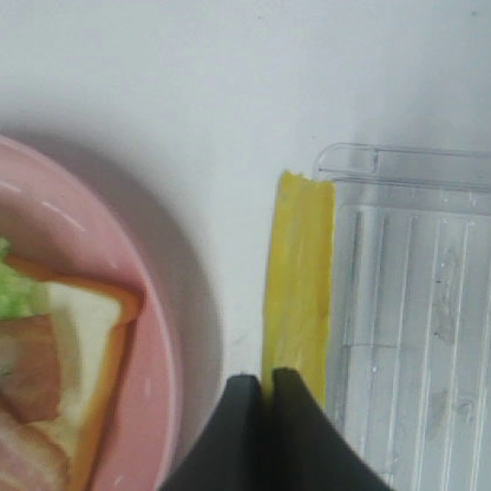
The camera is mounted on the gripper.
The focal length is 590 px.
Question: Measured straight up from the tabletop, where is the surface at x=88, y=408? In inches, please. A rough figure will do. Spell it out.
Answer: one inch

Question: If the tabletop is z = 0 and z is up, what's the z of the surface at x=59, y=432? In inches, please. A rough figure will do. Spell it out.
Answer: one inch

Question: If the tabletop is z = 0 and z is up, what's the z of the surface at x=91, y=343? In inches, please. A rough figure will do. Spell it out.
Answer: one inch

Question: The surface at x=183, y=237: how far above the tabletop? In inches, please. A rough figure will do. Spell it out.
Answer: zero inches

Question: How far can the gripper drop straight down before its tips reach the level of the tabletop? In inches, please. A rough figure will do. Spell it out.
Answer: five inches

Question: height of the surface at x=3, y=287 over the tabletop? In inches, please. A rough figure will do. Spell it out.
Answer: one inch

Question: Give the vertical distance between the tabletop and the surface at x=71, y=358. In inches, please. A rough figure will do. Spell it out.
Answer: one inch

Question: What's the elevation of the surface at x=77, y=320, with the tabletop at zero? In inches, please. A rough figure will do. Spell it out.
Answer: one inch

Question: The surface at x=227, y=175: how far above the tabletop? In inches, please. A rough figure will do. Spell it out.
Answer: zero inches

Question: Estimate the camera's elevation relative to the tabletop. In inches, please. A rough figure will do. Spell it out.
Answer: ten inches

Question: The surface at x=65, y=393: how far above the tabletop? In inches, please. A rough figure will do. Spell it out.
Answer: one inch

